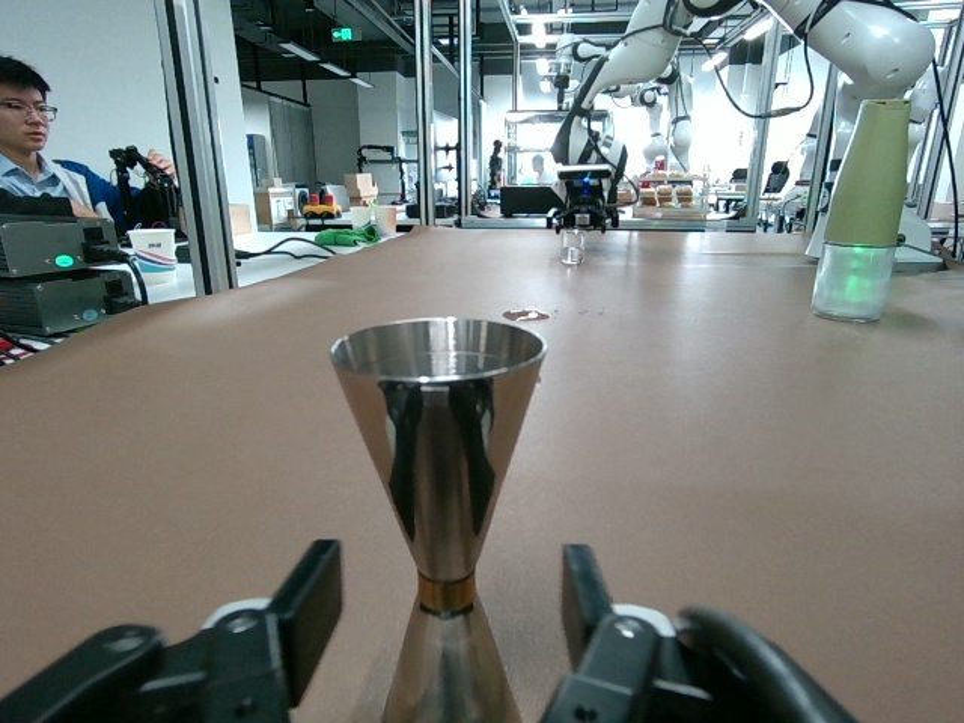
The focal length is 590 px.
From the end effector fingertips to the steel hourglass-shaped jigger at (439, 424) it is 78 mm.
